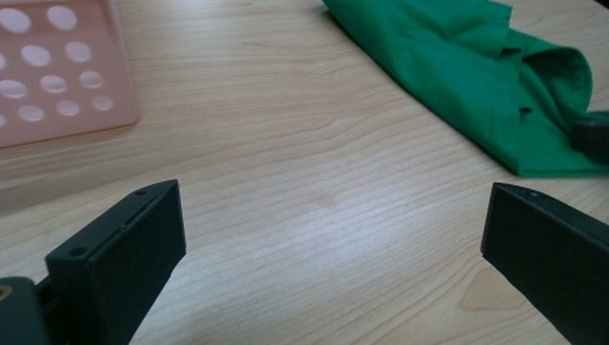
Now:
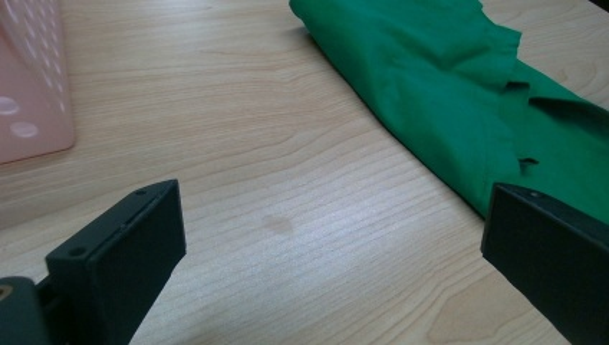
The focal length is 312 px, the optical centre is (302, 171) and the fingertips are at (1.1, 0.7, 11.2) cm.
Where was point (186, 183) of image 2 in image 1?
[237, 160]
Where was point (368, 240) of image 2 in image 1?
[404, 218]
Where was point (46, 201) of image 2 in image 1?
[116, 169]
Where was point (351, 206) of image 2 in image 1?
[388, 186]
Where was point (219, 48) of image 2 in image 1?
[260, 40]
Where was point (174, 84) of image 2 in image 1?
[222, 71]
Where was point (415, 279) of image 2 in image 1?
[448, 254]
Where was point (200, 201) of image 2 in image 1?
[251, 176]
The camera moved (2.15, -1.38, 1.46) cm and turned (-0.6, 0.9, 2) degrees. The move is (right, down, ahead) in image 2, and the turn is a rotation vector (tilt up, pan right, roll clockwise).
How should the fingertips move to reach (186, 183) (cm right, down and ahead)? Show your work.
Same point in image 1: (237, 160)
Lens distortion: small
Without the rotation = (237, 160) rotated by (0.6, -0.9, -2) degrees = (231, 159)
Shift in x = 231 − 186 = 45 px
Pixels from centre = 231 − 302 = -71 px
Depth = (focal length × move right − pixels from centre × move ahead) / shift = (312 × 2.15 − (-71) × 1.46) / 45 = (670.8 − (-103.66)) / 45 = 774.46 / 45 = 17.2 cm
Right of the camera = (x − centre x) × depth / focal length = (186 − 302) × 17.2 / 312 = -6.4 cm
Down from the camera = (y − centre y) × depth / focal length = (183 − 171) × 17.2 / 312 = 0.7 cm
From the fingertips = (right, down, depth) − fingertips = (-6.4, 0.7, 17.2) − (1.1, 0.7, 11.2) = (-7.5, 0.0, 6.0) cm
Between the fingers? no
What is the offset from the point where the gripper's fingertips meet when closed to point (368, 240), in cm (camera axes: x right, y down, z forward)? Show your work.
Same point in image 1: (404, 218)
Lens distortion: small
Without the rotation = (404, 218) rotated by (0.6, -0.9, -2) degrees = (400, 211)
Shift in x = 400 − 368 = 32 px
Pixels from centre = 400 − 302 = 98 px
Depth = (focal length × move right − pixels from centre × move ahead) / shift = (312 × 2.15 − 98 × 1.46) / 32 = (670.8 − 143.08) / 32 = 527.72 / 32 = 16.5 cm
Right of the camera = (x − centre x) × depth / focal length = (368 − 302) × 16.5 / 312 = 3.5 cm
Down from the camera = (y − centre y) × depth / focal length = (240 − 171) × 16.5 / 312 = 3.6 cm
From the fingertips = (right, down, depth) − fingertips = (3.5, 3.6, 16.5) − (1.1, 0.7, 11.2) = (2.4, 2.9, 5.3) cm
Between the fingers? no
